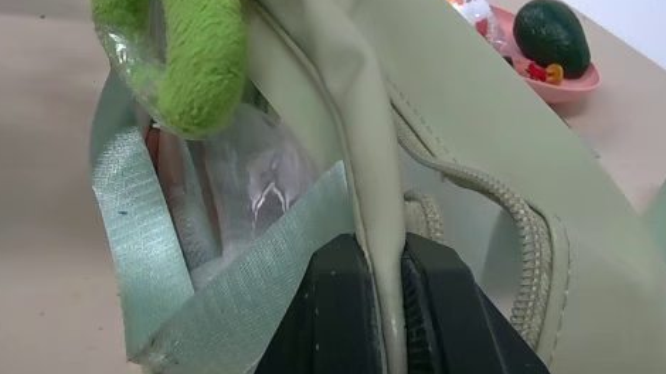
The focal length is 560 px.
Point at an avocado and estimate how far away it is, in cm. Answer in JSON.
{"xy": [549, 34], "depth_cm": 53.3}
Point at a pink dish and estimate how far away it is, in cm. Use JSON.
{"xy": [574, 88], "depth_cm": 48.4}
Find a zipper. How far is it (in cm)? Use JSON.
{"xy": [530, 306], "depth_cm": 9.3}
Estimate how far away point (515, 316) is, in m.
0.094
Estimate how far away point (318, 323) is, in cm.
6.9
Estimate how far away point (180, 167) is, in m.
0.183
